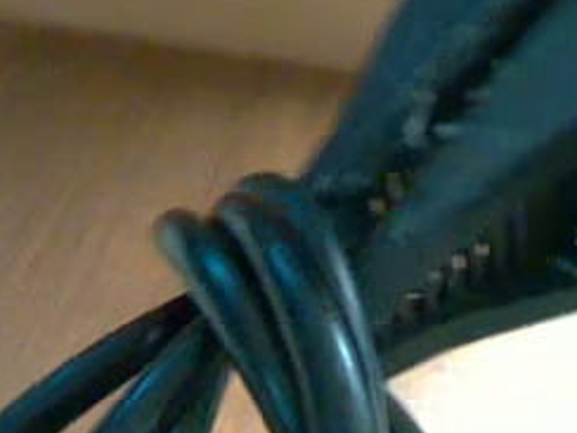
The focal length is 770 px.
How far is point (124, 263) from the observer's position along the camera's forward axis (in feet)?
2.01

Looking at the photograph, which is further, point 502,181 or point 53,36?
point 53,36

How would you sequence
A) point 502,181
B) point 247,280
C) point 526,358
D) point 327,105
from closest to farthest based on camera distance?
point 247,280 < point 502,181 < point 526,358 < point 327,105

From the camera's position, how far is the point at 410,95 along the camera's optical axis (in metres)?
0.12

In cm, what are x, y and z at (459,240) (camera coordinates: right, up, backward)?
(2.6, -0.4, -11.4)

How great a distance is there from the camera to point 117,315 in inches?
22.44

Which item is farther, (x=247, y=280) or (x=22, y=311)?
(x=22, y=311)

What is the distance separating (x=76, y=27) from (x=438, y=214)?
0.86 m

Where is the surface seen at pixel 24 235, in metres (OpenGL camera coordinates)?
(-0.203, -0.015, -0.627)

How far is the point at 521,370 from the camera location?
0.56 metres

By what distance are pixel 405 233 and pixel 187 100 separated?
71.3cm

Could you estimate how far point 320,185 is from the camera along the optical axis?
0.391 feet

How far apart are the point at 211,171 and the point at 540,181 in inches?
24.08

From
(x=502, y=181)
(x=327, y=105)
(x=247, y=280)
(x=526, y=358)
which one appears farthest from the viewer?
(x=327, y=105)

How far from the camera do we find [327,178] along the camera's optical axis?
4.71 inches

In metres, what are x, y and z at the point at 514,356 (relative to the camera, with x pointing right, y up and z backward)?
(0.172, -0.106, -0.566)

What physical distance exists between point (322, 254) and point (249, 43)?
2.702ft

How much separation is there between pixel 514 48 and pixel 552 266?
0.139 feet

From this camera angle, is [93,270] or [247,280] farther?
[93,270]

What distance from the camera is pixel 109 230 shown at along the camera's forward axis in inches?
25.21

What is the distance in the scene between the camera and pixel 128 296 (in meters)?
0.59

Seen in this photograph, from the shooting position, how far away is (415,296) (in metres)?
0.13

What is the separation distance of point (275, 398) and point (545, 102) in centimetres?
6.1
